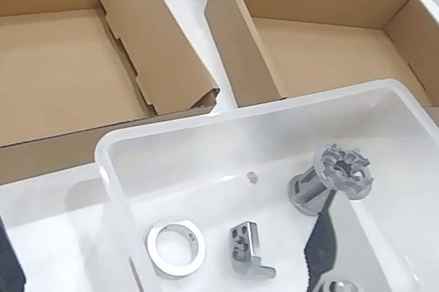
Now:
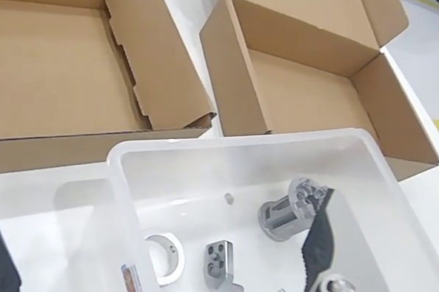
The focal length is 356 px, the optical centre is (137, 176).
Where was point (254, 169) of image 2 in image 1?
[278, 142]
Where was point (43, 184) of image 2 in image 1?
[53, 187]
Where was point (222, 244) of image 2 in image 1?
[245, 226]
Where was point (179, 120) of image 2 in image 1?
[183, 102]
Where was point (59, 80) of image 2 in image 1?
[61, 83]
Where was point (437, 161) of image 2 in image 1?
out of view
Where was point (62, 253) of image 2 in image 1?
[78, 252]
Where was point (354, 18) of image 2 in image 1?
out of view
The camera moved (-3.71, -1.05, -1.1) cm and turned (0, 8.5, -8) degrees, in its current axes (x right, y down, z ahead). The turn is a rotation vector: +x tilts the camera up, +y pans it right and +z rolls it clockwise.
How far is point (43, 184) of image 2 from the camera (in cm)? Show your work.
Match in image 1: (53, 187)
Lens distortion: small
With the camera's turn undone = (53, 187) rotated by (0, -8.5, 8) degrees = (-6, 171)
Shift in x = -6 - 43 = -49 px
Pixels from centre = -6 - 137 = -143 px
Depth = (focal length · move right - pixels from centre · move ahead) / shift = (356 · (-3.71) - (-143) · (-1.1)) / (-49) = (-1320.76 - 157.3) / (-49) = -1478.06 / (-49) = 30.2 cm
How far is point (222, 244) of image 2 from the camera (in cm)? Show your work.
Match in image 1: (245, 226)
Lens distortion: small
With the camera's turn undone = (245, 226) rotated by (0, -8.5, 8) degrees = (182, 235)
Shift in x = 182 - 222 = -40 px
Pixels from centre = 182 - 137 = 45 px
Depth = (focal length · move right - pixels from centre · move ahead) / shift = (356 · (-3.71) - 45 · (-1.1)) / (-40) = (-1320.76 - (-49.5)) / (-40) = -1271.26 / (-40) = 31.8 cm
